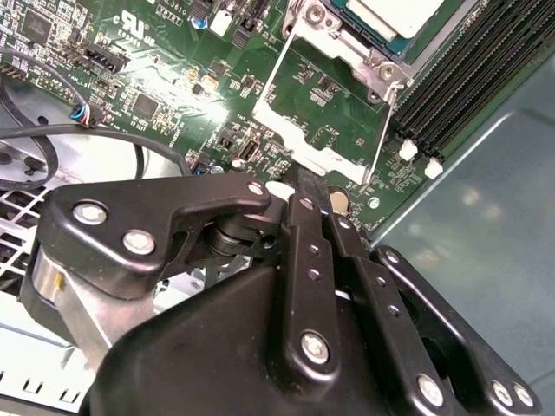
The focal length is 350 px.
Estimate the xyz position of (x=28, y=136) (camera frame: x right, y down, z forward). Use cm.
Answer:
(-12.6, -3.6, 17.3)

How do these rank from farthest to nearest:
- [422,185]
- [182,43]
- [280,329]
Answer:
[422,185]
[182,43]
[280,329]

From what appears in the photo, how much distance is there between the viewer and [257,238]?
114 mm

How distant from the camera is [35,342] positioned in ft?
0.533

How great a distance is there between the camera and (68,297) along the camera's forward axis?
0.226 ft

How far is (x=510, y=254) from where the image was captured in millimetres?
149

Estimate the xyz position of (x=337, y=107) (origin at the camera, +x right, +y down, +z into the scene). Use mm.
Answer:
(34, -54, 189)

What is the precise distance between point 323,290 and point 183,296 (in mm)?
87

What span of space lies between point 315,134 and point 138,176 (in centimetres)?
11.1

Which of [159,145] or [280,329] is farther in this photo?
[159,145]

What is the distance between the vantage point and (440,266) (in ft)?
0.585

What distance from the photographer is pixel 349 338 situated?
7.9cm

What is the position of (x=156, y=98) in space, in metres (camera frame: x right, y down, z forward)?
(-0.064, -0.058, 0.183)

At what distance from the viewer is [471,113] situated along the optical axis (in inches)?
7.47

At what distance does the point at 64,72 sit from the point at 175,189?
13.2 centimetres

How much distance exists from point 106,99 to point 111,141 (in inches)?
1.32

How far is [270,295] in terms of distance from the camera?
8.0 cm

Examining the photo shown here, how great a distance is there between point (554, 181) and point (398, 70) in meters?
0.087

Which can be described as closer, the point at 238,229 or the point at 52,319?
the point at 52,319

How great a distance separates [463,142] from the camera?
7.89 inches

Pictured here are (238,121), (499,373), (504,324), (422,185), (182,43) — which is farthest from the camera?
(422,185)

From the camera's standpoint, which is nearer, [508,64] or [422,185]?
[508,64]

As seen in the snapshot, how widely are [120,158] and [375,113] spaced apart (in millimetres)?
156
